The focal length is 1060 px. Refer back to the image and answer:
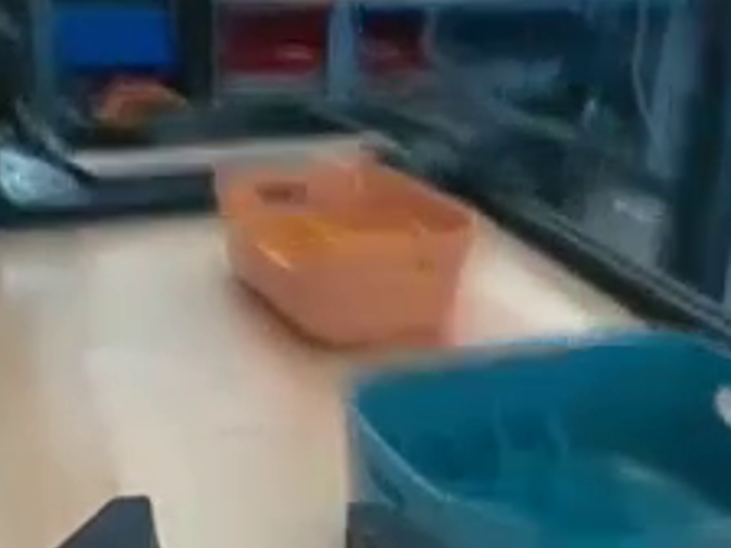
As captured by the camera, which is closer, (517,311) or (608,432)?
(608,432)

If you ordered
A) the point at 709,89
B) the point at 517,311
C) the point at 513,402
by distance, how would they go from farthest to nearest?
the point at 709,89 > the point at 517,311 > the point at 513,402

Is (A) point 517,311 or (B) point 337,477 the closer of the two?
(B) point 337,477

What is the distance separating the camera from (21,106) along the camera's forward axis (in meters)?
0.705

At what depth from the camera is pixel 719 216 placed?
208.0 centimetres

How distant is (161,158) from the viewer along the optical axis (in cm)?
81.8

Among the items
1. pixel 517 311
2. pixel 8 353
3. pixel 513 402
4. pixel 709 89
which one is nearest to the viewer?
pixel 513 402

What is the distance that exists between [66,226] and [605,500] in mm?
436

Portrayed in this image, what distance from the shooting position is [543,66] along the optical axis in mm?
3603

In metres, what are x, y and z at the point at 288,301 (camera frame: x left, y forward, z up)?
(0.042, 0.558, -0.015)

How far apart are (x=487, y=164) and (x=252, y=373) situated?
0.351m

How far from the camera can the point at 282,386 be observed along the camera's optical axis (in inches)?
19.96

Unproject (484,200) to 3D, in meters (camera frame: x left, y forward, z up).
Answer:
(-0.079, 0.788, 0.050)

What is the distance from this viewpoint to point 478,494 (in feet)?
1.334

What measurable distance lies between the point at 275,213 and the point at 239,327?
0.352 feet

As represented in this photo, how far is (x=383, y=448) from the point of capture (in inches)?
13.30

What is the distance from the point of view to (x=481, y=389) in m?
0.413

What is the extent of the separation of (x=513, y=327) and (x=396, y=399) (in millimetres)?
203

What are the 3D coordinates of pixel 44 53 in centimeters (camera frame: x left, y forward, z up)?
(21.7, 70.1, 14.9)

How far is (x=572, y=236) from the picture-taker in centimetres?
69.7

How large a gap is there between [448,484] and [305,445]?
7.4cm

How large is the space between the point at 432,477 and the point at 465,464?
0.015m

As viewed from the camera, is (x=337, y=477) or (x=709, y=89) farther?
(x=709, y=89)
